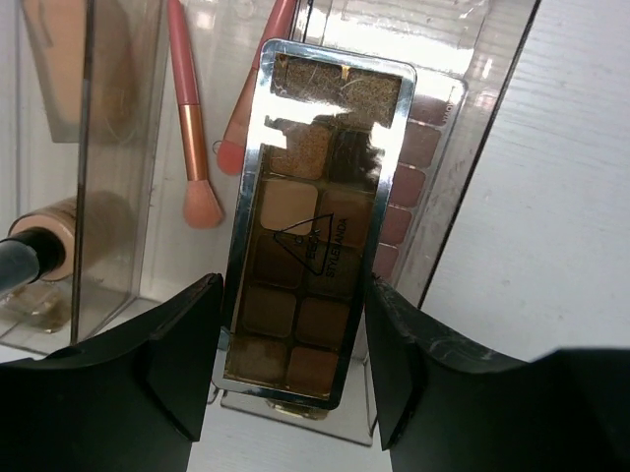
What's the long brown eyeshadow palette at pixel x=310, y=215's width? 5.2 cm
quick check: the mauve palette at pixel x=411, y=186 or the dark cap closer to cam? the dark cap
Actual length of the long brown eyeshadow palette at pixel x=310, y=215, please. 13.1 cm
